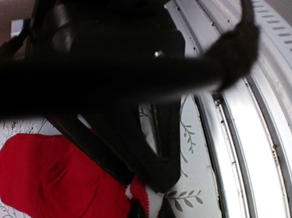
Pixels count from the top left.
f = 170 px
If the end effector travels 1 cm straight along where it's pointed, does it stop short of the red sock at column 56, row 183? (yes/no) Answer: yes
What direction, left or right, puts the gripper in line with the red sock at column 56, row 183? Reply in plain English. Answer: With respect to the fingers, the red sock at column 56, row 183 is located on the left.
